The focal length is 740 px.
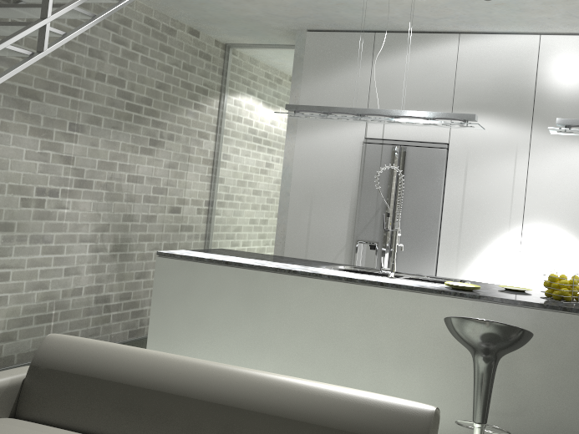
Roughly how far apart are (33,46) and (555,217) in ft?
13.7

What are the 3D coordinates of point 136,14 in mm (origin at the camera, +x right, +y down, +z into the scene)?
(-1315, -1748, 6418)

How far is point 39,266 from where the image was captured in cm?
571

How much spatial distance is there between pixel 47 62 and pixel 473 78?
3.39 meters

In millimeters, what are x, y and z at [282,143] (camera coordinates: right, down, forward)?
(-67, -747, 7561)

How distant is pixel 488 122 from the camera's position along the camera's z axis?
6.09 meters

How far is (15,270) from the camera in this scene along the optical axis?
5.49m

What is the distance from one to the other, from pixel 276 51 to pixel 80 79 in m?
2.38

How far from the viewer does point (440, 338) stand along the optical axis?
4330mm

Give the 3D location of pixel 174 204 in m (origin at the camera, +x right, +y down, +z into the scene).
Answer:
(-1.11, -0.13, 7.28)

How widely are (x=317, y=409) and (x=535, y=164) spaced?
3.81 meters

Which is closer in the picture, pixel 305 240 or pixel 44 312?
pixel 44 312

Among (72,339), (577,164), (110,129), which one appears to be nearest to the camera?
(72,339)

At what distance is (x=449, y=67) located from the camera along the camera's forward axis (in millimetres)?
6230

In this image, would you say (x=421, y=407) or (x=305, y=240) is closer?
(x=421, y=407)

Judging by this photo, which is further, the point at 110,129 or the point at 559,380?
the point at 110,129

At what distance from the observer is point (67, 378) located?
326cm

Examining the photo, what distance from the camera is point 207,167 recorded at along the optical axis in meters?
7.78

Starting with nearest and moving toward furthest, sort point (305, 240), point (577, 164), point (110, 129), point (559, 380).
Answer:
point (559, 380) < point (577, 164) < point (110, 129) < point (305, 240)

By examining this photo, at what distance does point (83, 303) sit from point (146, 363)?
127 inches

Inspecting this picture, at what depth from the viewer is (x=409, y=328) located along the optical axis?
440 cm

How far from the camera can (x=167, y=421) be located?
3.03 meters

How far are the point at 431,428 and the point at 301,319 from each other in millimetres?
2048
